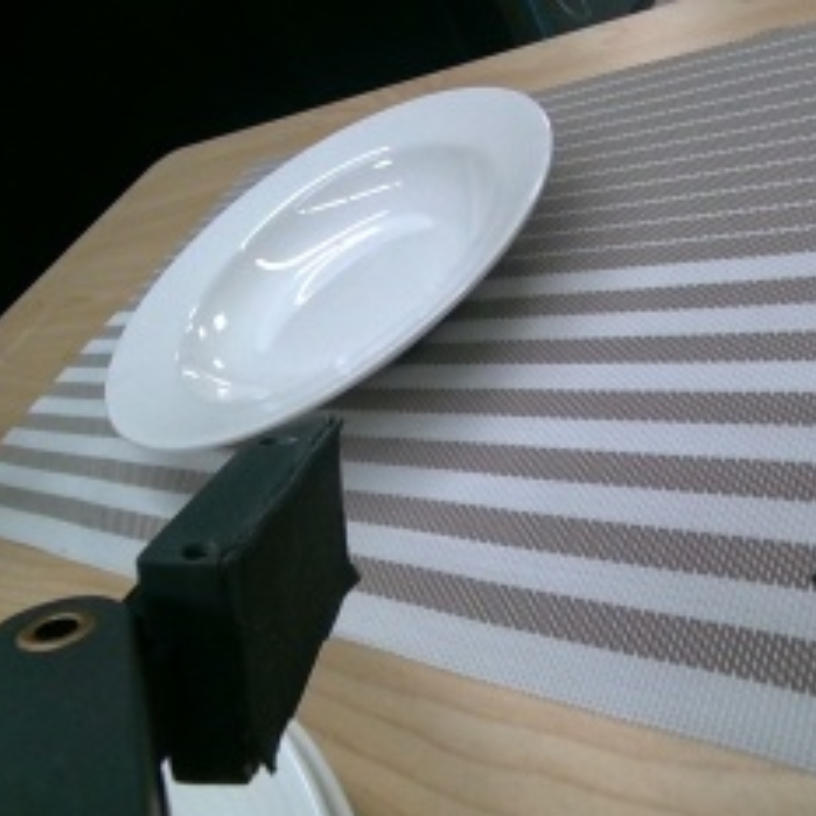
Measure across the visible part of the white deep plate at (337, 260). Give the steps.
Actual size ≈ 20.4 cm
Opposite edges: (115, 428), (541, 108)
Apparent size = √((541 - 115)² + (428 - 108)²) = 533 px
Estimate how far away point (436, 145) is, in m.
0.341
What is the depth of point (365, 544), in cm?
23.8
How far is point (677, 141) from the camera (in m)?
0.307
